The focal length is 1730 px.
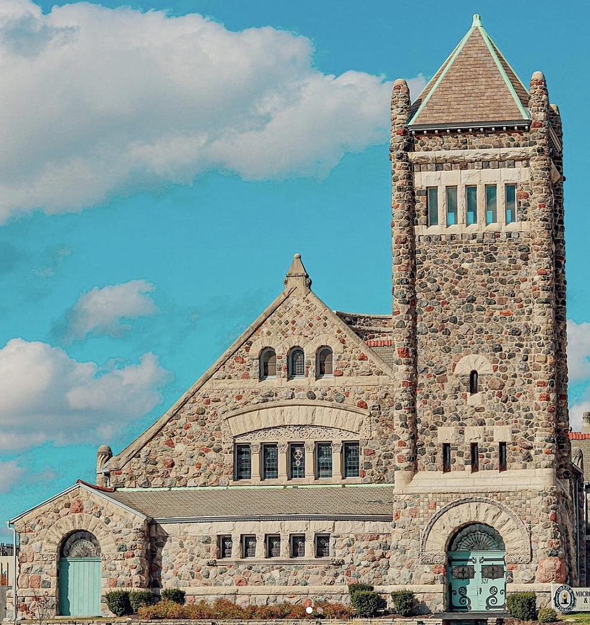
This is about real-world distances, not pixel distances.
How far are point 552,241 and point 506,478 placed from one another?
8327mm

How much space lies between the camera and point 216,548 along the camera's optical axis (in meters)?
59.6

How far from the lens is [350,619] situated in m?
56.5

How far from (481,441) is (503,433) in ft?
2.54

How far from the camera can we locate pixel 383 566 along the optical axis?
5878 cm

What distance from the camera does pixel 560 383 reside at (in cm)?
6053

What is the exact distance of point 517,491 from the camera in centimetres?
5762

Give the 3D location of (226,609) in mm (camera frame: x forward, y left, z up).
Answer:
(57625, 2301, -9898)

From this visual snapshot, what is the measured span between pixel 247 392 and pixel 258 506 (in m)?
4.79

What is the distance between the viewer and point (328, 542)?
59125 millimetres

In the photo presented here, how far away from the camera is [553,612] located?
183 feet

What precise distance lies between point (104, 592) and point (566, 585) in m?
15.7

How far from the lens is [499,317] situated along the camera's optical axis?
5881 cm

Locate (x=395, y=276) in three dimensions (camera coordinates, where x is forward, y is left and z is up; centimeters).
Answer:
(5950, -348, 123)

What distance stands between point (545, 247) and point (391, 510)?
34.2 ft

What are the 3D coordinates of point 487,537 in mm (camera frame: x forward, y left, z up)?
(58188, -6504, -7600)

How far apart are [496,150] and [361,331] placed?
10.8 meters

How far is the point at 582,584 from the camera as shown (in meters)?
65.1
